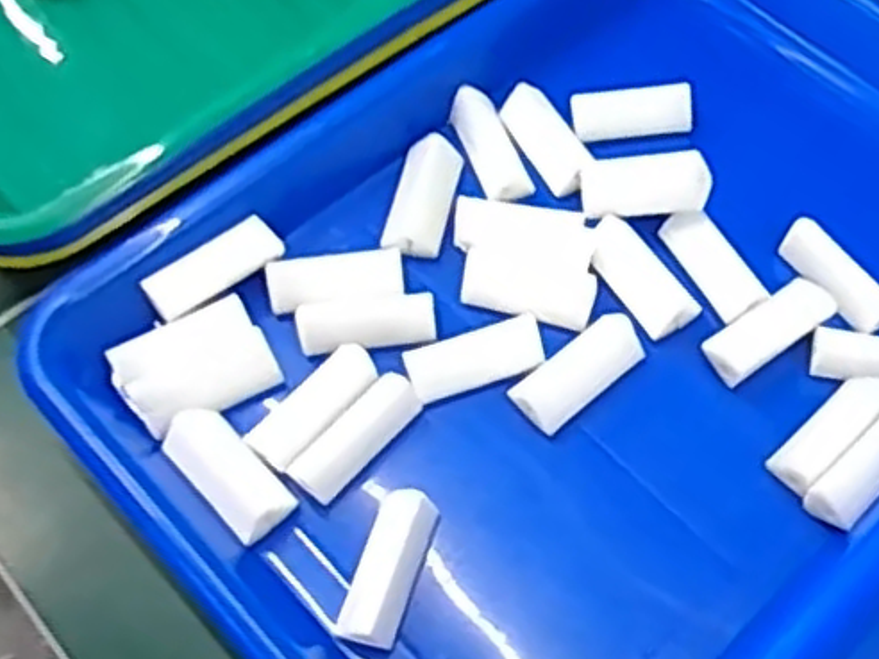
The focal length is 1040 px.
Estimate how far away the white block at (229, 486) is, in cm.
32.8
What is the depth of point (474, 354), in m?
0.346
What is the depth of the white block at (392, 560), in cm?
31.5
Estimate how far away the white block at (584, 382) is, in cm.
35.0
